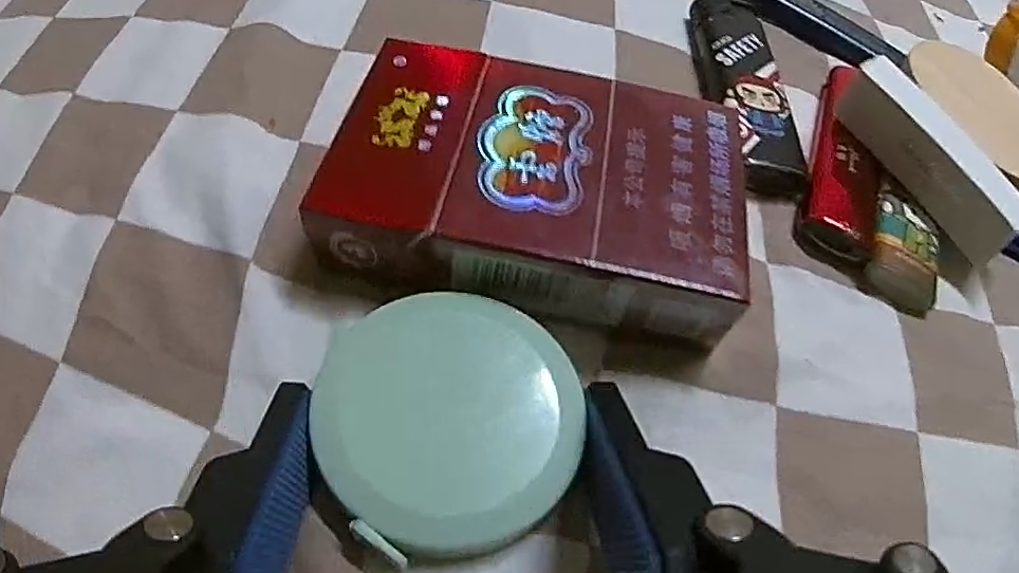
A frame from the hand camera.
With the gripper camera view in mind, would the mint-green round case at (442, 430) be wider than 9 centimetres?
no
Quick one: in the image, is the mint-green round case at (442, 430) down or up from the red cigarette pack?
down
